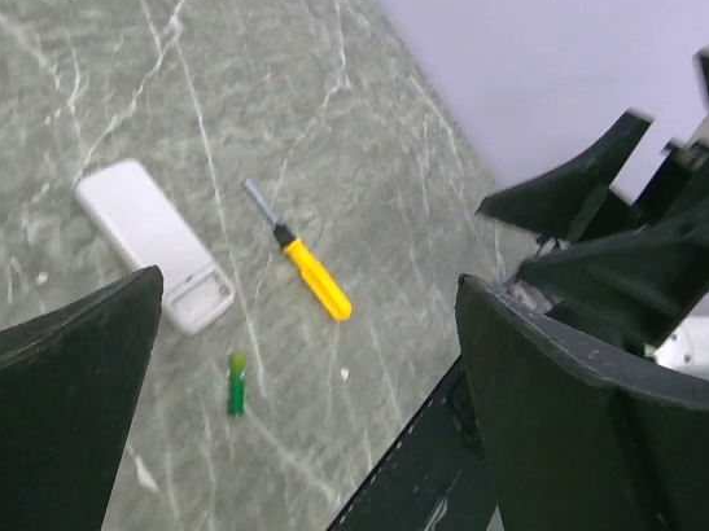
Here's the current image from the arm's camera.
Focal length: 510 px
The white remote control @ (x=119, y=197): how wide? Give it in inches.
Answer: 2.1 in.
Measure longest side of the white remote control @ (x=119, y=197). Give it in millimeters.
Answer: 132 mm.
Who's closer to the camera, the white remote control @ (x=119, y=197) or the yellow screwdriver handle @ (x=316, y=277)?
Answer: The white remote control.
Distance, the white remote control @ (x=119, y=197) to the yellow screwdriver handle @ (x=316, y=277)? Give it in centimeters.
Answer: 17.3 cm.
